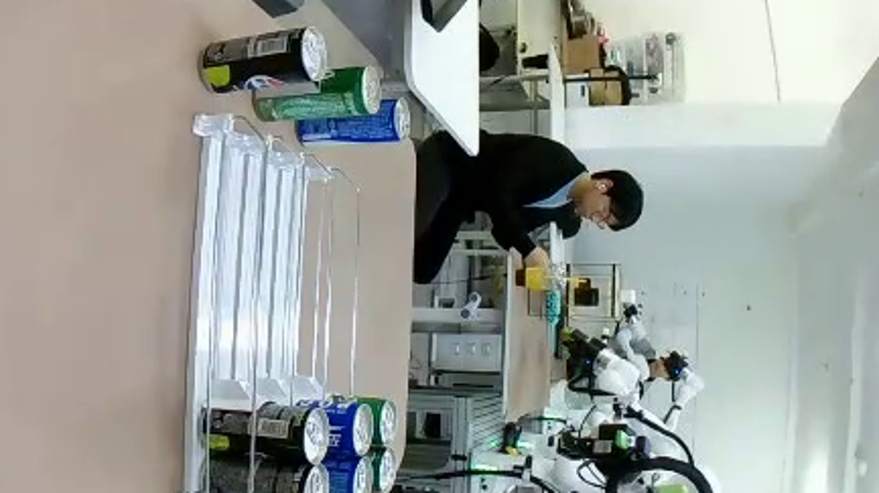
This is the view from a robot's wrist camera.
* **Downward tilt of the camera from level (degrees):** 17
